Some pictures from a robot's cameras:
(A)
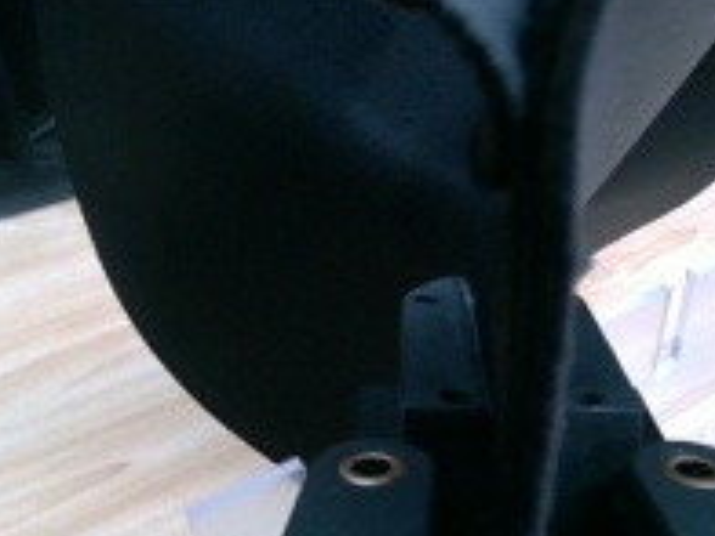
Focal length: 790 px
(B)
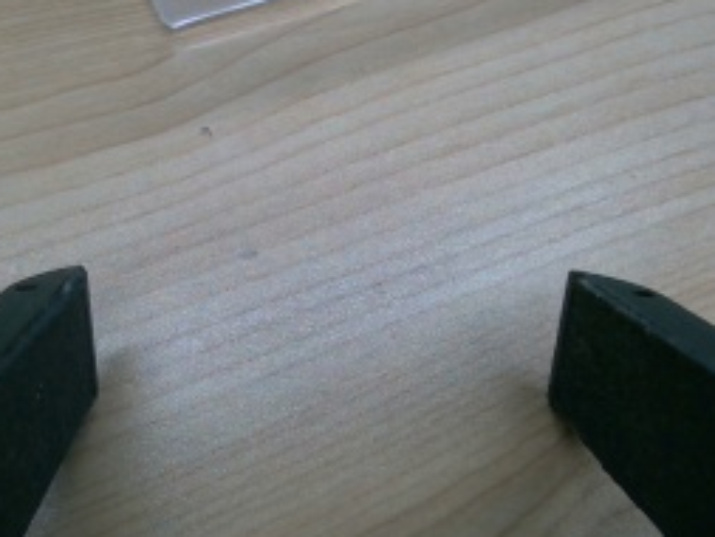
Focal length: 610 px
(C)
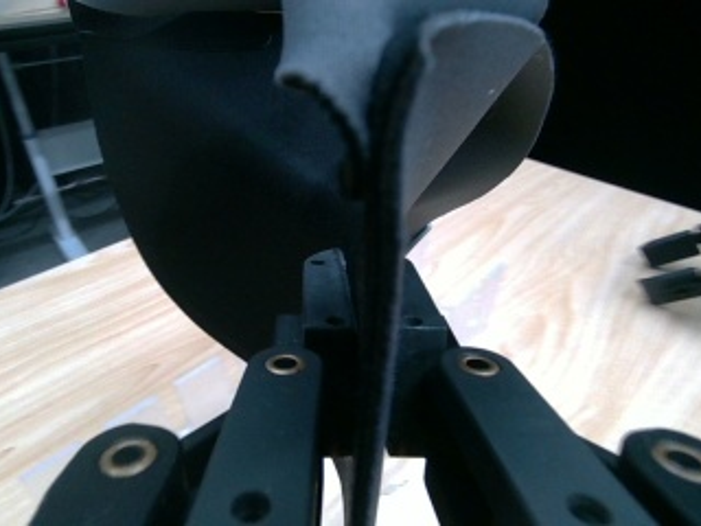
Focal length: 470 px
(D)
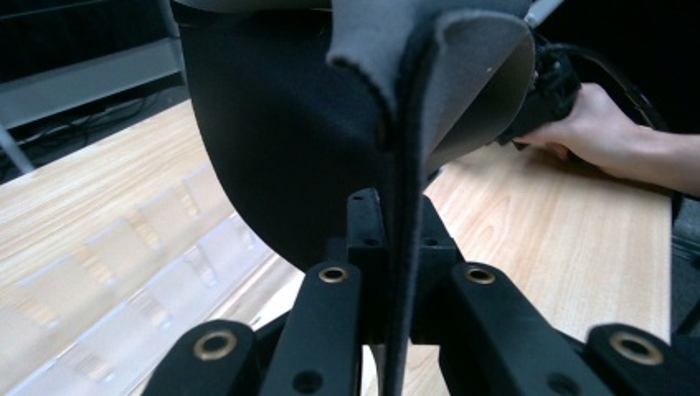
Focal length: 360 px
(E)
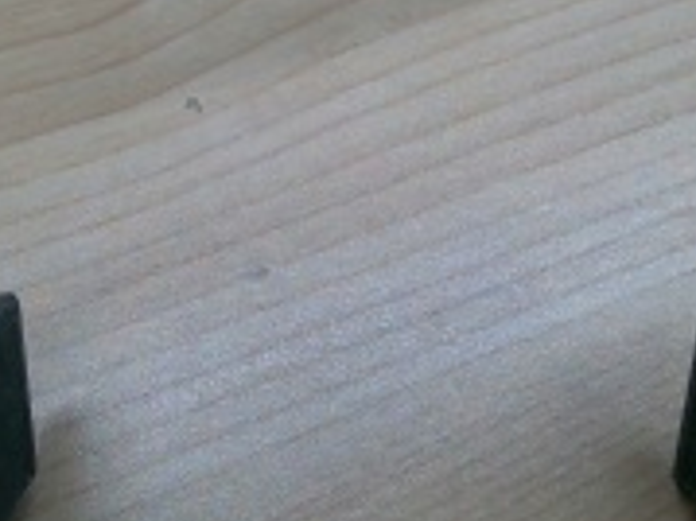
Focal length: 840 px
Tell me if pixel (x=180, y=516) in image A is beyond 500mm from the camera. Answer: no
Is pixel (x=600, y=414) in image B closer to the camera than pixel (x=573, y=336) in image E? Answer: yes
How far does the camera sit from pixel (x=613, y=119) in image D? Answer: 357mm
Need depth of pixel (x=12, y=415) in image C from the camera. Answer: 288mm
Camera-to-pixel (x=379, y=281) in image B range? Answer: 114mm
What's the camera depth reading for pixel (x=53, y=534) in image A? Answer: 242mm
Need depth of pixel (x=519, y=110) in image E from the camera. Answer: 132mm
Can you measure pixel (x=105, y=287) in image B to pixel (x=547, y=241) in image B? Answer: 84mm
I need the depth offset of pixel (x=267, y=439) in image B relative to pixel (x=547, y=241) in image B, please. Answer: -26mm
